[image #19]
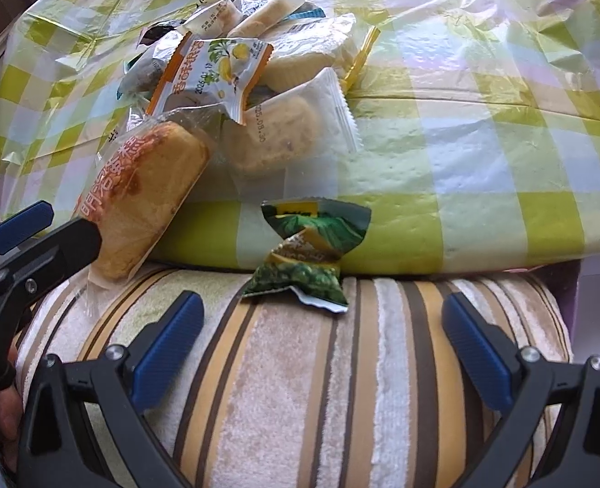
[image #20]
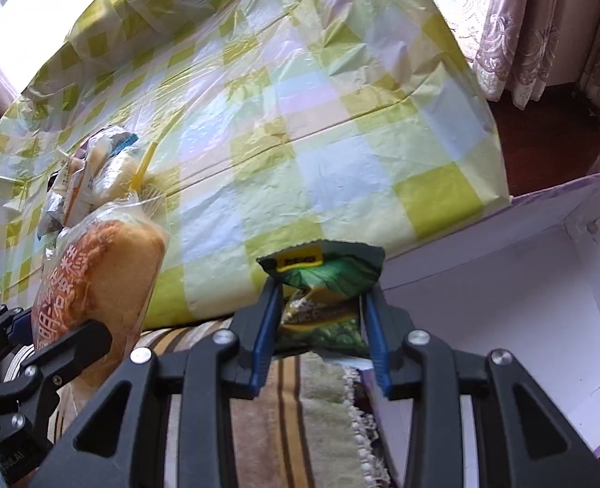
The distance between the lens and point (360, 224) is 18.7 cm.
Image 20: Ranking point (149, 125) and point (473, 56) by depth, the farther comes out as point (473, 56).
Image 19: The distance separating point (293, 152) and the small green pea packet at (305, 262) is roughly 5.7 cm.
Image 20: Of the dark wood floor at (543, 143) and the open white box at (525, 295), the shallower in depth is the open white box.
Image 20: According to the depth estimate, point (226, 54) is 33.8 cm from the camera.
